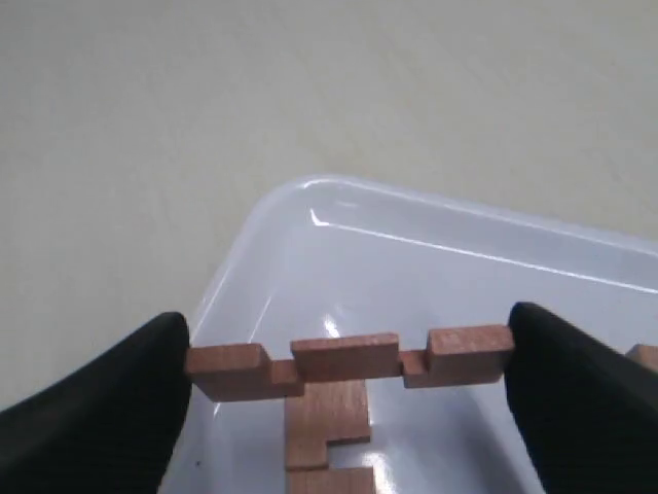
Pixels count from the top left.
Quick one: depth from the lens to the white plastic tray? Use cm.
About 19.7 cm
